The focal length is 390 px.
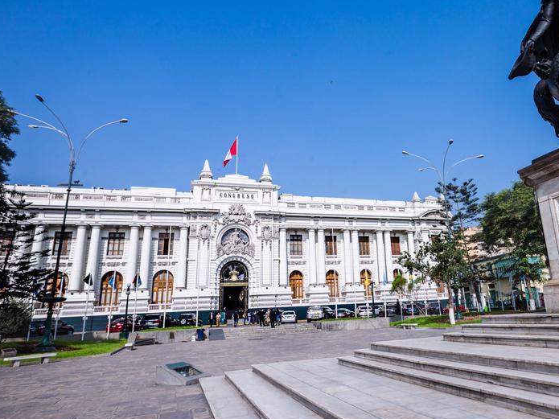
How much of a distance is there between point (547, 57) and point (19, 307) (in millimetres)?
23160

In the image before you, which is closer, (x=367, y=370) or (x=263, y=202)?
(x=367, y=370)

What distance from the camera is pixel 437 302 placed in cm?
4155

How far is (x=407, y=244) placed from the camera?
148 ft

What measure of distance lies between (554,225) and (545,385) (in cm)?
388

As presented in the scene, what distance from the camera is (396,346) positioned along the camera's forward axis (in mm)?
7002

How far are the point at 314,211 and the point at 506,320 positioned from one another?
37.2 metres

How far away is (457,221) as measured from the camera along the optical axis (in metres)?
34.1

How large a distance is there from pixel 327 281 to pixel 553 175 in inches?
1490

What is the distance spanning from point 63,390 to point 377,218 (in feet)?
127

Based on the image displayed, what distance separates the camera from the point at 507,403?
352 cm

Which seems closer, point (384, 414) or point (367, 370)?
point (384, 414)

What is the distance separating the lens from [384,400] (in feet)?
14.9

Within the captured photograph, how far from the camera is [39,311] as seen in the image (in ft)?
123

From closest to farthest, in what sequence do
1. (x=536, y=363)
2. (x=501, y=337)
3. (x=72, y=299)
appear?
(x=536, y=363) → (x=501, y=337) → (x=72, y=299)

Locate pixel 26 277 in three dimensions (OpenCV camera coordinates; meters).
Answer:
(-13.16, 3.65, 24.42)

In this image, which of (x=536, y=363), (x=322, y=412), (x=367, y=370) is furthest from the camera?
(x=367, y=370)

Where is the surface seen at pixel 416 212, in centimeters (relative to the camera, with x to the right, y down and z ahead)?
(1673, 42, 4527)

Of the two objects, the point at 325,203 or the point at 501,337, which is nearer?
the point at 501,337

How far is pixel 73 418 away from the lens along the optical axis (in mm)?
6606

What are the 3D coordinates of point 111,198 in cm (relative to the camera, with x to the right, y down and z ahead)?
(-1532, -106, 4151)

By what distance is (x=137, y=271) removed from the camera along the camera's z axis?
1561 inches

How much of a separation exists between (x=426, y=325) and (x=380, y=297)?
2123 centimetres
